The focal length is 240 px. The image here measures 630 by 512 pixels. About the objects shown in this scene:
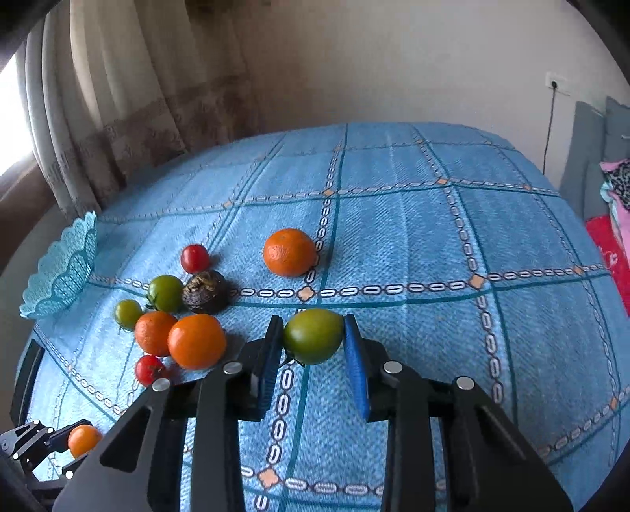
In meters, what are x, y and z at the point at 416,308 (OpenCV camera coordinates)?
(0.068, 0.032, 0.147)

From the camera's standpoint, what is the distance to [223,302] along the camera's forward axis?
7.03 inches

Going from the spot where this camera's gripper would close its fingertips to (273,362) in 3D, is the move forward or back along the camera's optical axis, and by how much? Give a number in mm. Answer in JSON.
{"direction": "back", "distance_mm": 39}

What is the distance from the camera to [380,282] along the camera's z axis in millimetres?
167

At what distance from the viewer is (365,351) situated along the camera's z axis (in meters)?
0.090

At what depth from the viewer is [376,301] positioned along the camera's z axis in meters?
0.158

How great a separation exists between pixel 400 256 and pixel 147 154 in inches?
28.43

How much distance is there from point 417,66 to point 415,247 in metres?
1.021

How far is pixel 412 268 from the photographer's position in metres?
0.169

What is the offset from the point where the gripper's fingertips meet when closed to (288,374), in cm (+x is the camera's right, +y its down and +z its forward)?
(-1.6, 3.3, 0.8)

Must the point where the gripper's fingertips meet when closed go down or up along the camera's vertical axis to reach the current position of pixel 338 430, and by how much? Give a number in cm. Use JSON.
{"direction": "down", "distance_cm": 5.6}

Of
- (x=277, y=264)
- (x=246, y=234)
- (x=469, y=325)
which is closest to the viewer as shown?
(x=469, y=325)

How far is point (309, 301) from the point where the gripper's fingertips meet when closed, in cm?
4.4

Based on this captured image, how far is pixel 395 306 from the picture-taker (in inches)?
6.04

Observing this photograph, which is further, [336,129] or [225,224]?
[336,129]

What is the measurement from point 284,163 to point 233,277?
20.8 cm

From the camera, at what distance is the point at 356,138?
1.197 feet

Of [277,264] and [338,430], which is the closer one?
[338,430]

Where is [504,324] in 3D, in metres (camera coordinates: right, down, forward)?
(0.125, 0.042, 0.118)

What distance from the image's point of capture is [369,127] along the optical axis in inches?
15.90

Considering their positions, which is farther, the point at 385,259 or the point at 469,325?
the point at 385,259

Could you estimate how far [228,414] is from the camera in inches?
2.25

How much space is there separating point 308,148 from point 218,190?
0.520ft

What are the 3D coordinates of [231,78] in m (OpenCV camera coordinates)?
(-0.365, -0.810, 0.819)

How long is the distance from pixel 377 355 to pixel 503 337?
100 millimetres

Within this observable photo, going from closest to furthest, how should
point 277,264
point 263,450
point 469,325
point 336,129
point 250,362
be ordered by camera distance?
point 250,362
point 263,450
point 469,325
point 277,264
point 336,129

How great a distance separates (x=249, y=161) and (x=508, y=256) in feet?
1.240
